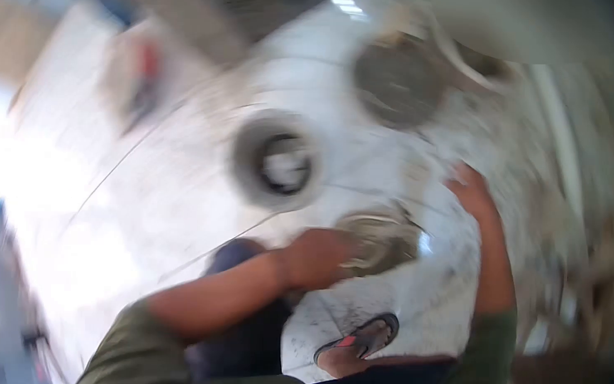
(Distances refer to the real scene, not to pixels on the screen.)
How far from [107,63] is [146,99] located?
0.905ft

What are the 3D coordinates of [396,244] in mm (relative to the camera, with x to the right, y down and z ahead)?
(250, 145, 670)

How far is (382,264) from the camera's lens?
672 millimetres

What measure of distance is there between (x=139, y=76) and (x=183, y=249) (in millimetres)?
644

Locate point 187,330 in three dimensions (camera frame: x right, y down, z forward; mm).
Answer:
(-148, 182, 270)

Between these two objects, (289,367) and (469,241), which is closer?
(469,241)

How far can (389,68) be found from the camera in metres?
0.57

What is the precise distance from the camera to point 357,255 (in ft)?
2.23

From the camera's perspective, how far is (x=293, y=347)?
709 mm

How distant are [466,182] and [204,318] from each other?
49.3 cm

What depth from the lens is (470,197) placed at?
0.41 m

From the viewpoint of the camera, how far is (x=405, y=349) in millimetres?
669

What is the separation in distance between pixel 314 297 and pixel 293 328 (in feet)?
0.42

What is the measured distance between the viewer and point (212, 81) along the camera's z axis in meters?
0.76

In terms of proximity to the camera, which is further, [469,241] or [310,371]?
[310,371]

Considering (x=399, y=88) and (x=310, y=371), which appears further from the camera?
(x=310, y=371)

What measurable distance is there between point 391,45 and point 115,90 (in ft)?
3.22

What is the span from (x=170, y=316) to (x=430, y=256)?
2.163ft

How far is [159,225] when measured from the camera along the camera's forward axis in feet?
2.56

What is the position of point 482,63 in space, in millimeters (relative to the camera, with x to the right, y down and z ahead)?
(438, -297, 450)

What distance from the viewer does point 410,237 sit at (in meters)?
0.67
